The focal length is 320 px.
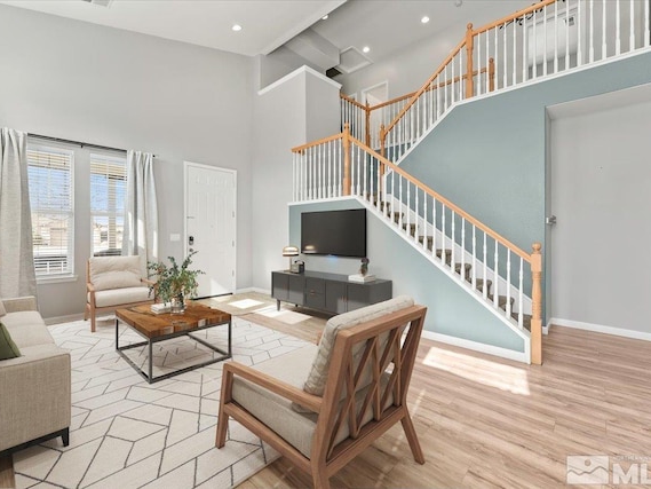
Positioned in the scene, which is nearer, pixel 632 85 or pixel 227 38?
pixel 632 85

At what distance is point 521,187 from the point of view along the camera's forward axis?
4.08 metres

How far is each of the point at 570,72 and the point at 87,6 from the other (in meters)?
6.19

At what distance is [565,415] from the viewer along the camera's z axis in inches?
88.5

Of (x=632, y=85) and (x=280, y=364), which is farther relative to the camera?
(x=632, y=85)

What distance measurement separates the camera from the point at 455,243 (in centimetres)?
449

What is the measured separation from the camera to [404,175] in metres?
4.25

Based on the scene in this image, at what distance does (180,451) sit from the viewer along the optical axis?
182cm

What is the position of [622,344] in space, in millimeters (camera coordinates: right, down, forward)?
(3336, 1117, 3703)

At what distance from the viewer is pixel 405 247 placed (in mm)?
4190

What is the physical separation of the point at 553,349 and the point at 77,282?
623cm

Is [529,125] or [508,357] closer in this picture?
[508,357]

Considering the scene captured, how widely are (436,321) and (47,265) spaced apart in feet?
17.3

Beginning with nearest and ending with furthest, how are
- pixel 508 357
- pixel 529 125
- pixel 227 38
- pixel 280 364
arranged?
pixel 280 364
pixel 508 357
pixel 529 125
pixel 227 38

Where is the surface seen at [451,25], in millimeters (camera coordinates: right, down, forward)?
(2462, -4286, 6398)

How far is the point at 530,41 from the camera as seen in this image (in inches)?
210

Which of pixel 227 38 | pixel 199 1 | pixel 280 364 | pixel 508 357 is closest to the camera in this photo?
pixel 280 364

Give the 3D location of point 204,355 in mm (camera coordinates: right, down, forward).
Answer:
(-1239, 1131, 3277)

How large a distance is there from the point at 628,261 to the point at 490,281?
5.13 ft

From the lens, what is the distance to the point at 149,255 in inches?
205

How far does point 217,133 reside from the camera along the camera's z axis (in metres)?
6.30

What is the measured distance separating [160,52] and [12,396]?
18.6ft

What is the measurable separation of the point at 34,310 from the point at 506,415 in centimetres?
440
